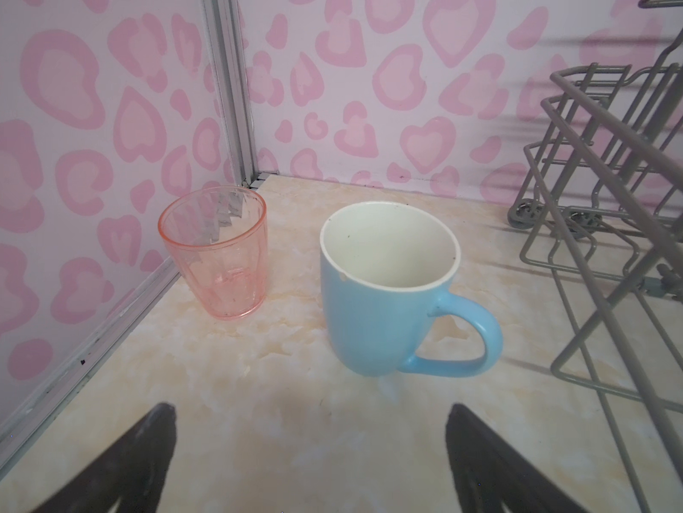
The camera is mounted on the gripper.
Query: Robot, is the salmon tumbler at pixel x=217, y=253 under 200 mm from your finger tips? Reply YES or NO.
Result: YES
